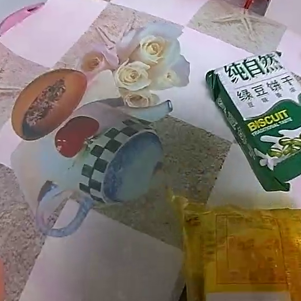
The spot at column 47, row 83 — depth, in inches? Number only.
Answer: 7.5
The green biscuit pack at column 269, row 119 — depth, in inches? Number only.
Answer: 5.9
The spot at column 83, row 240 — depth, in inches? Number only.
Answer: 5.6
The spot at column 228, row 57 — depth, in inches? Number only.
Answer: 7.7
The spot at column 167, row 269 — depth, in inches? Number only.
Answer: 5.3
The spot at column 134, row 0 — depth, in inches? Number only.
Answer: 8.7
